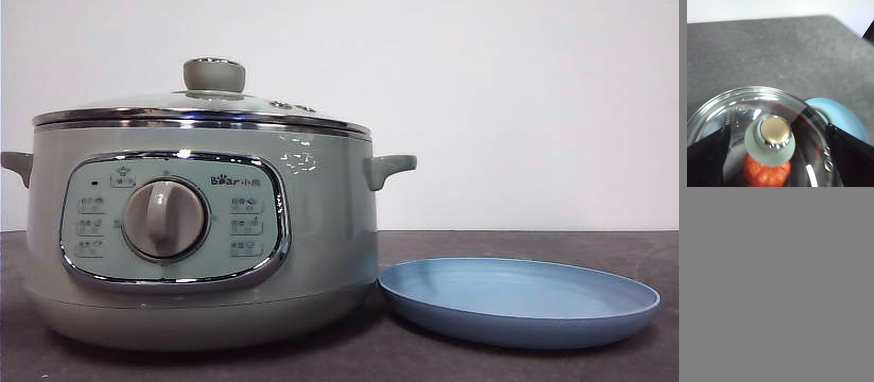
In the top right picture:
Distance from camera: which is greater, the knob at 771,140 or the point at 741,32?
The point at 741,32
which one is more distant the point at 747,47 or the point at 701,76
The point at 747,47
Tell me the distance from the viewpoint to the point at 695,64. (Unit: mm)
About 518 mm
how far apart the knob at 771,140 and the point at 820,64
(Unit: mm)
About 521 mm
